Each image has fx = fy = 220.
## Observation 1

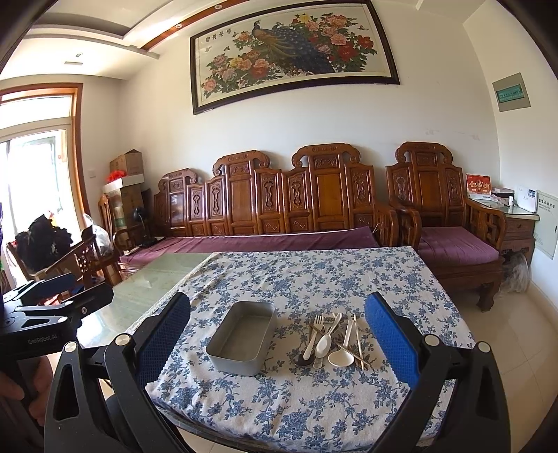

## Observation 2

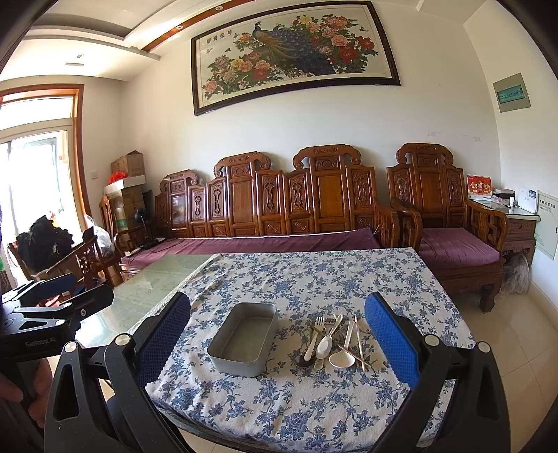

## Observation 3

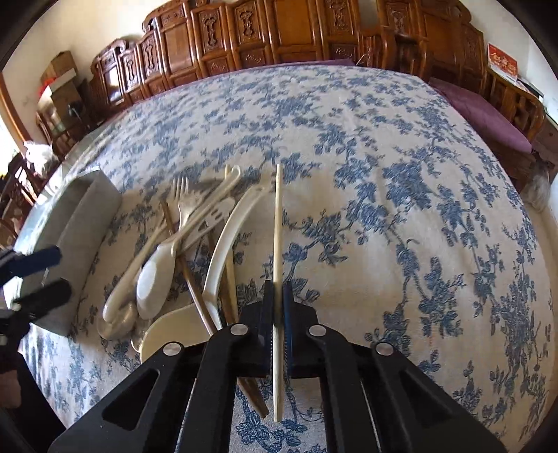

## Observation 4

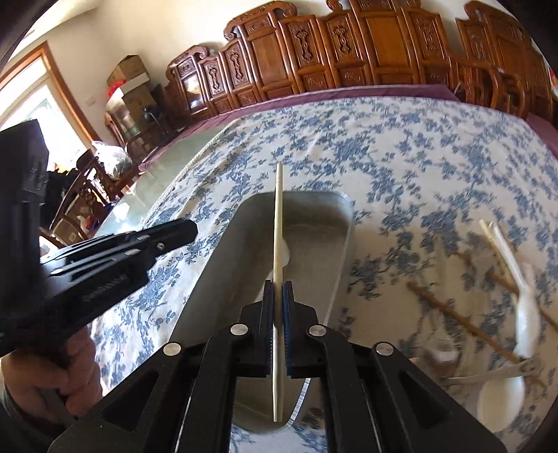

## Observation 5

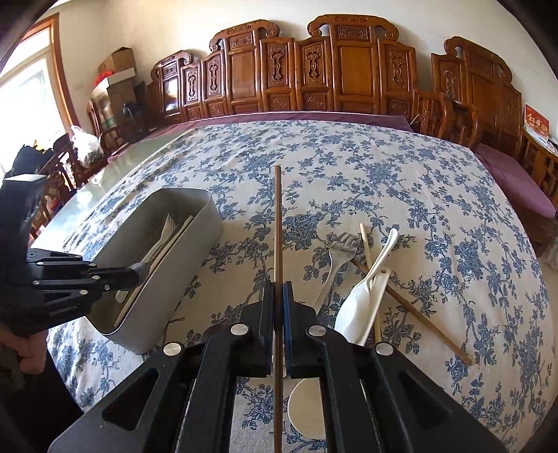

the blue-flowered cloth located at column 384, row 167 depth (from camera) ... 1 ft.
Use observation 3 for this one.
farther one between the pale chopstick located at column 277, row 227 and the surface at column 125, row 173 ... The surface at column 125, row 173.
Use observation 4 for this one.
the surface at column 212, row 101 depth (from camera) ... 4 ft.
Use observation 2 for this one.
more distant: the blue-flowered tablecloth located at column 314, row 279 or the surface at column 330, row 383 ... The blue-flowered tablecloth located at column 314, row 279.
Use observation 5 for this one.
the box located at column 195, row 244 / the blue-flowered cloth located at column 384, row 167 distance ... 1 ft.
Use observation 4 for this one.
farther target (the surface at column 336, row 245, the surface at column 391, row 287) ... The surface at column 336, row 245.
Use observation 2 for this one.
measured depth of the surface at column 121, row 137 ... 7 ft.
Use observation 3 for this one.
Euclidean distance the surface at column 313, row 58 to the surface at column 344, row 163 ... 4 ft.
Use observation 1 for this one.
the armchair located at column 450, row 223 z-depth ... 4 ft.
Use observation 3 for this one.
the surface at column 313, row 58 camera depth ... 3 ft.
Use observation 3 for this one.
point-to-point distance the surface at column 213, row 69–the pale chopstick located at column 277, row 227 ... 4 ft.
